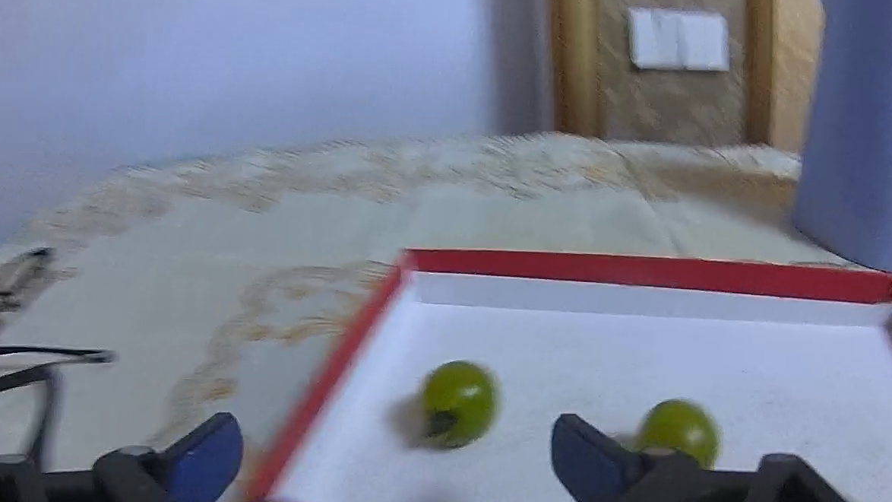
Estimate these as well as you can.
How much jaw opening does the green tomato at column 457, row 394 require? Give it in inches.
Around 1.2 inches
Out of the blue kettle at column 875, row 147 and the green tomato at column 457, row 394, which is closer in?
The green tomato
